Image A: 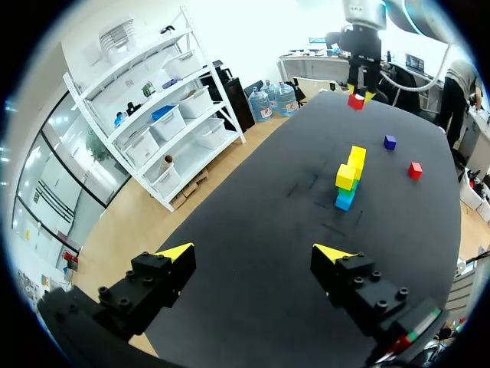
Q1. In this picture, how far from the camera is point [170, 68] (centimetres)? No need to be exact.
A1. 97

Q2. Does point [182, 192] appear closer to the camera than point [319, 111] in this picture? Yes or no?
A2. No

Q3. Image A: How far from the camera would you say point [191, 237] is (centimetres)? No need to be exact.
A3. 36

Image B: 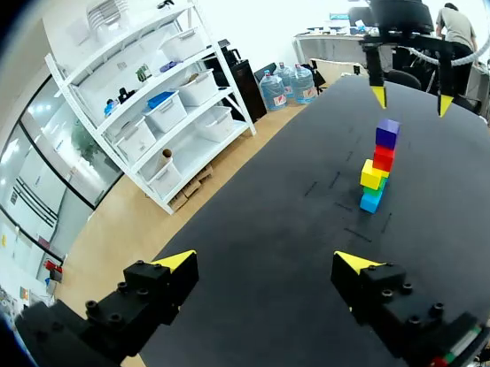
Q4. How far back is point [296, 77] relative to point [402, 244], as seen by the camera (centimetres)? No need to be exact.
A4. 141

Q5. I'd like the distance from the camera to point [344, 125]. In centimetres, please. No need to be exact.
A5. 43

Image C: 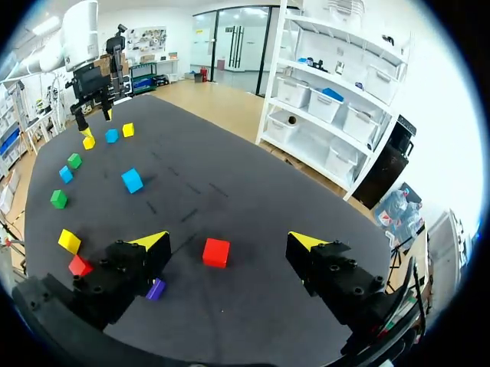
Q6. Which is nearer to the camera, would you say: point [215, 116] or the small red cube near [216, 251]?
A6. small red cube near [216, 251]

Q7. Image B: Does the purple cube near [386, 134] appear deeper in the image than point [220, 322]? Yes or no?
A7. No

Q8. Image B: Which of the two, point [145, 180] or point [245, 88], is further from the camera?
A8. point [245, 88]

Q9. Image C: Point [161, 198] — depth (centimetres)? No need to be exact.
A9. 26

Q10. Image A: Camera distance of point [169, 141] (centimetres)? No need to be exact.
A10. 119

